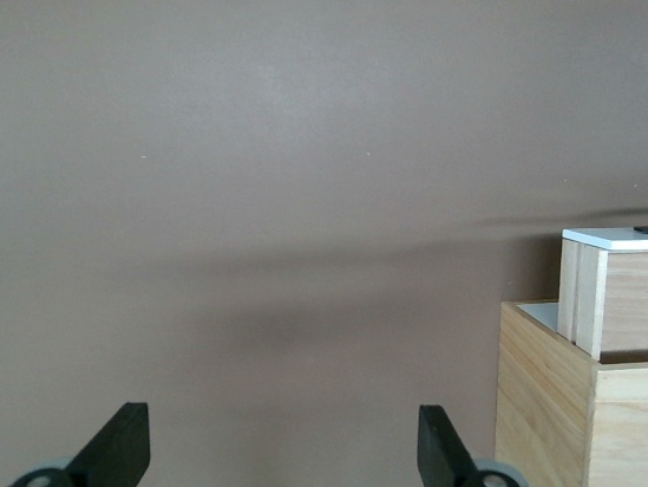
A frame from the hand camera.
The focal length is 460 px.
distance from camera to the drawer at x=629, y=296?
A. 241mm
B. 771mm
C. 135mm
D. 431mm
D

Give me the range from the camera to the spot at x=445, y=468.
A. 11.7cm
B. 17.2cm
A

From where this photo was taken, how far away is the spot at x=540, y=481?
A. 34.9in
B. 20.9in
B

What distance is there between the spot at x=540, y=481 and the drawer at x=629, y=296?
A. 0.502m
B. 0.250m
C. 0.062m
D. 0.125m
B

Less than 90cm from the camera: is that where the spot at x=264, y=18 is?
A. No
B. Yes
B

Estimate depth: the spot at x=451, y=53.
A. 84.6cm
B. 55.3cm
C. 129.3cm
B

